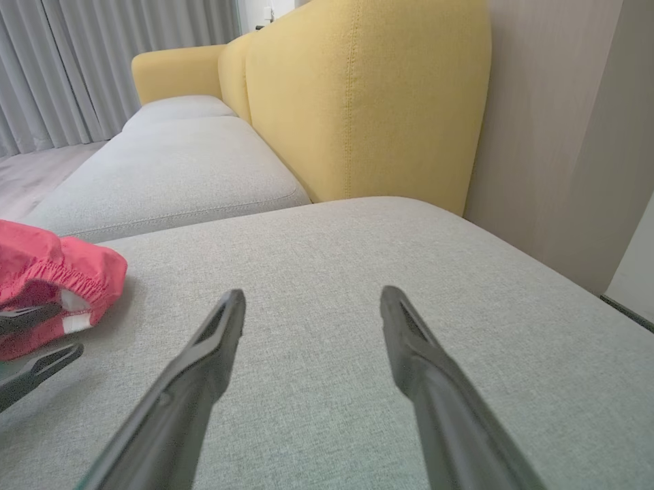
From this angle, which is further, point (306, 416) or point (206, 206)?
point (206, 206)

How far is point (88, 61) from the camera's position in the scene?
9.509 ft

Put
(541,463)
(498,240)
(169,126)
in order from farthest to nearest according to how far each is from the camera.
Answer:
(169,126), (498,240), (541,463)

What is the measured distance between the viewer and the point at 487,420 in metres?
0.061

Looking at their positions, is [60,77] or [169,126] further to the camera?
[60,77]

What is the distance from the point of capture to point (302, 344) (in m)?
0.239

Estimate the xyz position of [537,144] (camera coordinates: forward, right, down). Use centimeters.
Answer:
(61.2, 36.5, -17.4)

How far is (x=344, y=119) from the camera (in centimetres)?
61.2

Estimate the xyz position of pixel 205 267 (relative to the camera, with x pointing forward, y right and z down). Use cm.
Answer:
(32.9, -12.2, 2.2)

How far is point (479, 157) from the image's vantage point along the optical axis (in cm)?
73.1

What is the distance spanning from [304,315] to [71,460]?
0.557 ft

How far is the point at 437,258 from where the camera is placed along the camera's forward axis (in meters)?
0.347

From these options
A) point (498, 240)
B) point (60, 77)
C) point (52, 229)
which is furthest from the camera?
point (60, 77)

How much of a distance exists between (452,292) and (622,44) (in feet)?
1.572

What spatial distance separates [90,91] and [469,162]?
139.45 inches

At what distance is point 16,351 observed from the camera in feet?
0.697

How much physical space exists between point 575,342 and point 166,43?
12.385ft

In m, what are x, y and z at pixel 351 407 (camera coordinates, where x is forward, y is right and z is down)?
(0.197, 0.015, 0.099)

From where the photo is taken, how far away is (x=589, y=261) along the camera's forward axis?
703mm

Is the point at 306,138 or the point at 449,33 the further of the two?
the point at 306,138

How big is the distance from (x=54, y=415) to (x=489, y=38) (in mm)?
768

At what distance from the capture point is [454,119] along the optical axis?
0.651 meters

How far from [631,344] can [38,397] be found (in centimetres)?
42.1
